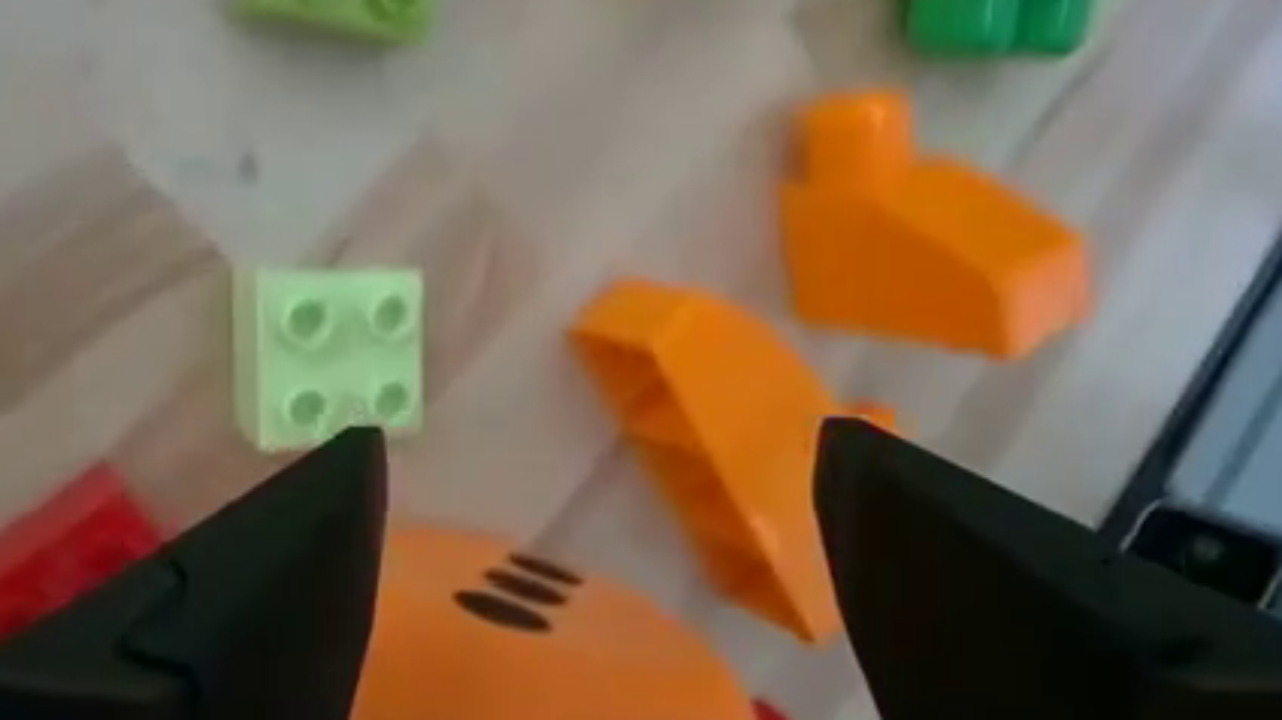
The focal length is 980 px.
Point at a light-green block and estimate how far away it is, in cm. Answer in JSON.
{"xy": [331, 355], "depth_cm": 17.9}
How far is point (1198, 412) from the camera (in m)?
0.365
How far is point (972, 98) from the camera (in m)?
0.286
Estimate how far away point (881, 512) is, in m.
0.091
